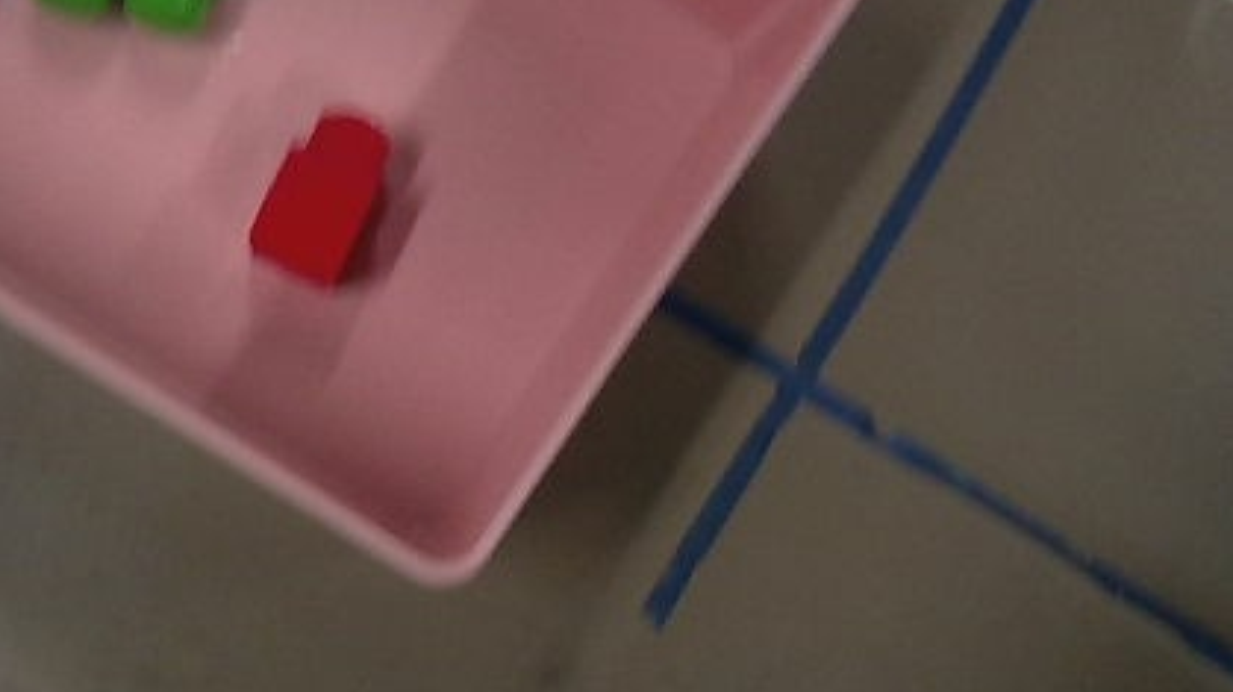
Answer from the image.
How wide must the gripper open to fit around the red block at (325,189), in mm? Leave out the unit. 33
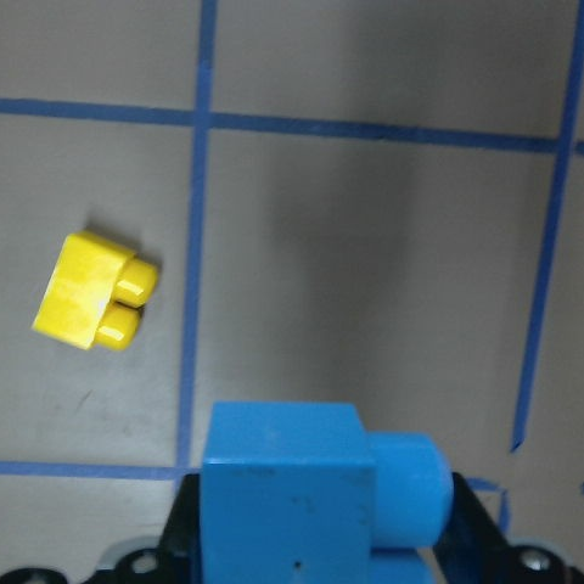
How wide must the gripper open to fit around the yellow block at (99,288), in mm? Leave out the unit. 61
